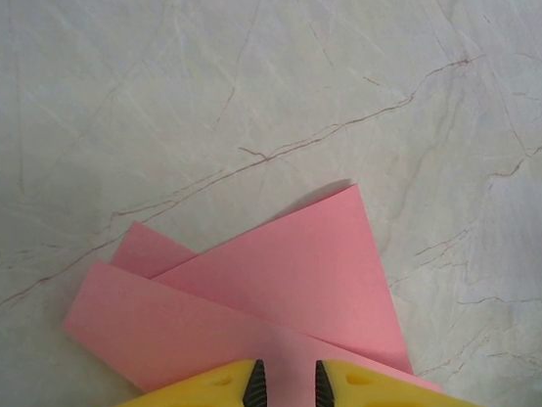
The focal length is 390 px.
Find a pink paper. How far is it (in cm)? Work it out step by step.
Position in the image: (304, 272)
Edges: (283, 325), (329, 198)
Size in the image = √((329 − 283)² + (325 − 198)²) = 135 px
Real size ≈ 3.6 cm
Depth = focal length × real size ÷ size in the image = 390 × 3.6 ÷ 135 = 10.4 cm
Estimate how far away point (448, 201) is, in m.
0.138
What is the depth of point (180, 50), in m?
0.082
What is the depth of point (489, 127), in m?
0.151
